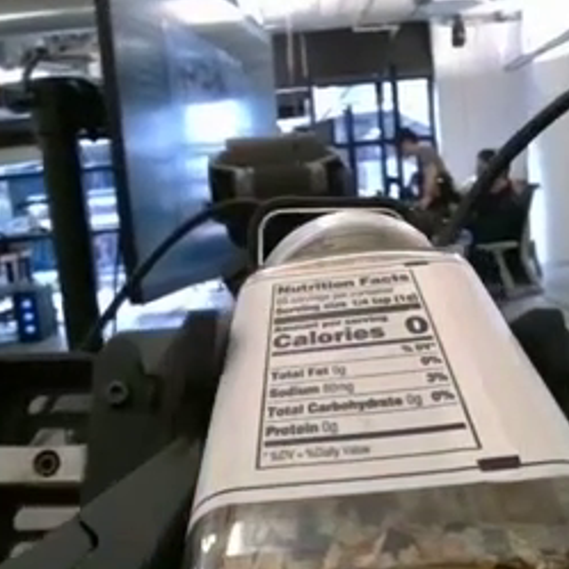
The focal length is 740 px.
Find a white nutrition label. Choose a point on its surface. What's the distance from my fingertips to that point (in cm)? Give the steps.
Where the fingertips would meet: pixel (374, 447), depth ≈ 11.0 cm
White nutrition label: pixel (362, 398), depth ≈ 8.9 cm
Ahead = object depth − fingertip depth = 8.9 − 11.0 = -2.1 cm
Right of the fingertips ≈ -0.3 cm
Down from the fingertips ≈ -0.9 cm
Total distance = √(ahead² + right² + down²) = √((-2.1)² + (-0.3)² + (-0.9)²) = 2.3 cm
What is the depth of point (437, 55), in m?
5.501
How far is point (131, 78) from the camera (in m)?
0.791
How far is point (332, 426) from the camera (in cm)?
8.5
